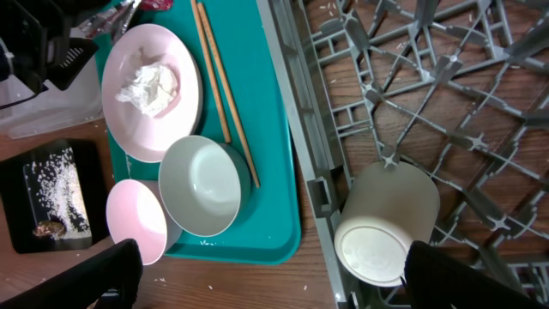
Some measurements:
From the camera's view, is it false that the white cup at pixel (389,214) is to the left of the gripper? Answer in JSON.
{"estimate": "yes"}
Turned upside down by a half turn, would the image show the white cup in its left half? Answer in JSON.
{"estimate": "yes"}
